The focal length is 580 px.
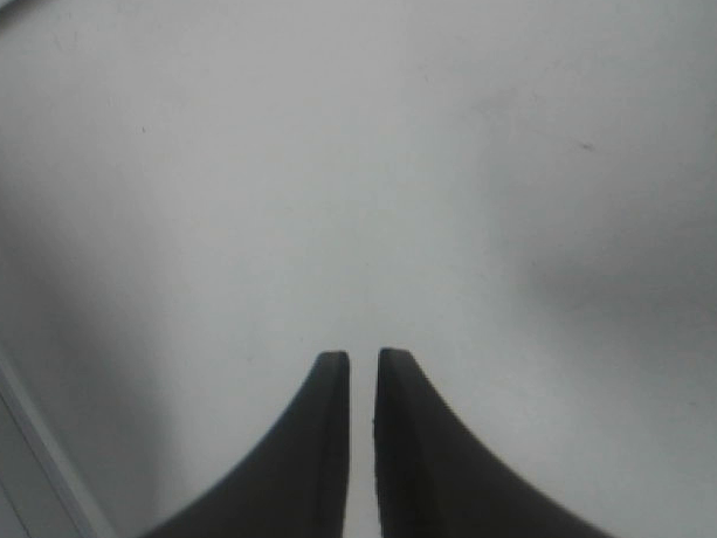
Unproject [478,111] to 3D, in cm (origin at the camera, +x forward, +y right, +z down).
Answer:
(19.8, 4.1, -5.4)

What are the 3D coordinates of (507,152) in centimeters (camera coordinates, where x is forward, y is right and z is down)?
(19.5, 5.0, -3.9)

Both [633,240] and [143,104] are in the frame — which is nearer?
[633,240]

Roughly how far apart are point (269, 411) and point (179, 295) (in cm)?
6.7

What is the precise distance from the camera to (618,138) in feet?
0.589

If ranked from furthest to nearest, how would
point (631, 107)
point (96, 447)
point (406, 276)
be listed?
point (96, 447) → point (406, 276) → point (631, 107)

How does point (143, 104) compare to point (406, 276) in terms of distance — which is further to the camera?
point (143, 104)

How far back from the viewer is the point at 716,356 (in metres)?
0.173

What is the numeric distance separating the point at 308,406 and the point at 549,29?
152mm

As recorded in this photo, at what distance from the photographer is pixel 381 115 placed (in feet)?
0.704

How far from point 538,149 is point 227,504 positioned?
15.7cm

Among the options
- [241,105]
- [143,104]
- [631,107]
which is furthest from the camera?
[143,104]

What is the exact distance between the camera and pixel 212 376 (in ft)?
0.853

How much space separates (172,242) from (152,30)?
96 millimetres

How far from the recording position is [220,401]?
0.259 meters

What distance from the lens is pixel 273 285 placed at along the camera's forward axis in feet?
0.790

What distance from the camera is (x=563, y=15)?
184 mm

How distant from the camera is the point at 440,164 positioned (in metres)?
0.206

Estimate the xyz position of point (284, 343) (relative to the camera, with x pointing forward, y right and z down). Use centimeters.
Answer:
(24.0, -3.0, 3.0)

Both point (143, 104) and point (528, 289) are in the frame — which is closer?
point (528, 289)

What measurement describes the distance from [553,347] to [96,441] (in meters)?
0.228

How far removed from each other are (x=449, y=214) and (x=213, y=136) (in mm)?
112

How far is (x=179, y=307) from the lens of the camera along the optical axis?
266mm
